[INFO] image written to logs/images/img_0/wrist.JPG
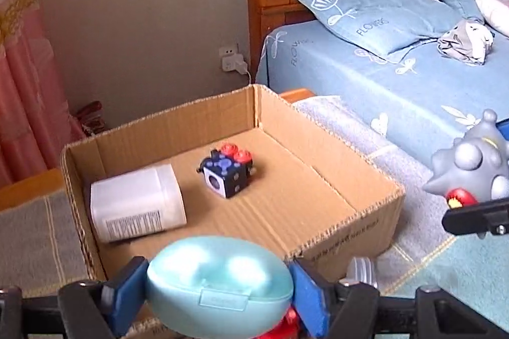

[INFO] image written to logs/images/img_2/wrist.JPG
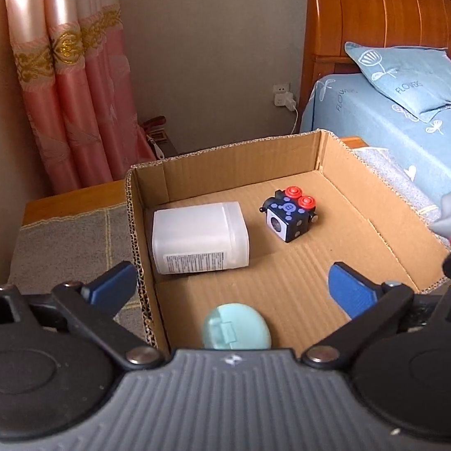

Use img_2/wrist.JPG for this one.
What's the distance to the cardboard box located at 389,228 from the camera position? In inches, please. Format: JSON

{"result_in": 11.6}

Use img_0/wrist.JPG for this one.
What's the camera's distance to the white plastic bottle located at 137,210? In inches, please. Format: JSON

{"result_in": 12.8}

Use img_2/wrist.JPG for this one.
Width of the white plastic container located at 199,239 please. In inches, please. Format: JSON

{"result_in": 3.3}

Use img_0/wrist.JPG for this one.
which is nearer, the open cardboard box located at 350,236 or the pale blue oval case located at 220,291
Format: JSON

{"result": "pale blue oval case"}

